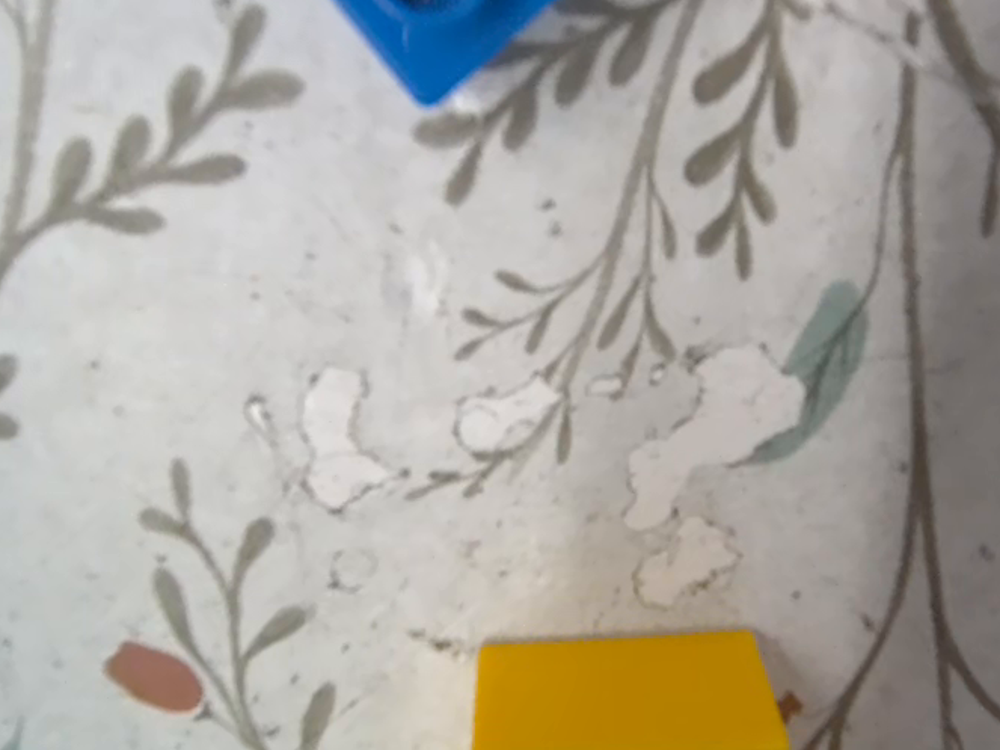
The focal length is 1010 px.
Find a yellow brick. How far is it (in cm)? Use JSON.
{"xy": [614, 702], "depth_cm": 10.7}
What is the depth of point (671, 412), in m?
0.109
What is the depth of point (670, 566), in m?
0.115
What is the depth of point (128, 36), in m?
0.092
